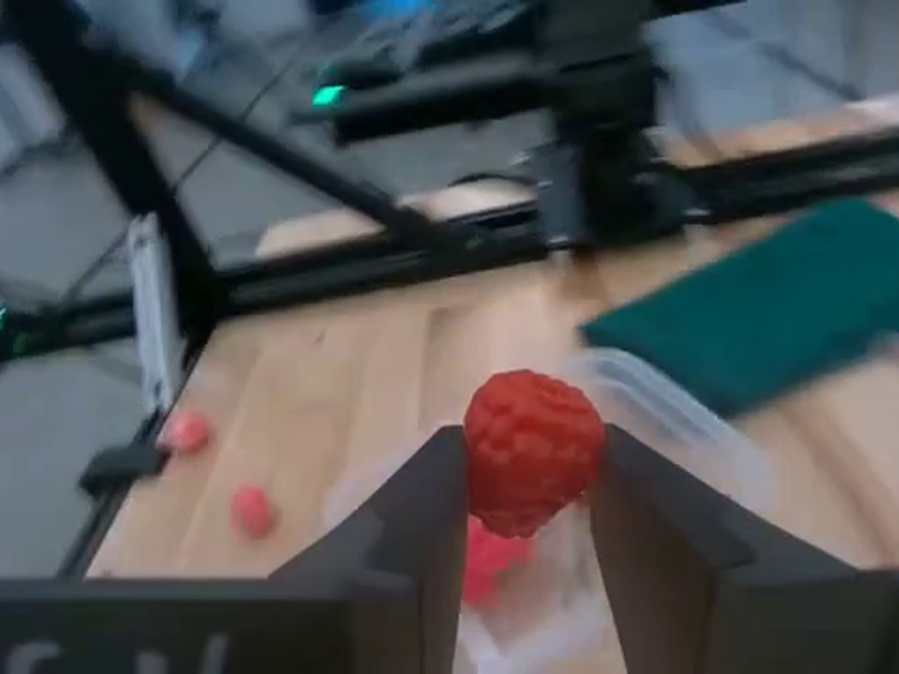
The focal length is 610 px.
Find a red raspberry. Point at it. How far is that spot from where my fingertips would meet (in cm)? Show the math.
Where the fingertips would meet: pixel (531, 446), depth ≈ 10.9 cm
Red raspberry: pixel (532, 446), depth ≈ 9.4 cm
Ahead = object depth - fingertip depth = 9.4 - 10.9 = -1.5 cm
Right of the fingertips ≈ -0.1 cm
Down from the fingertips ≈ -0.3 cm
Total distance = sqrt(ahead^2 + right^2 + down^2) = sqrt((-1.5)^2 + (-0.1)^2 + (-0.3)^2) = 1.5 cm
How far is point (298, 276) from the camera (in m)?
0.556
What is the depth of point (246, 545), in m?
0.340
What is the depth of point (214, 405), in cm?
45.3
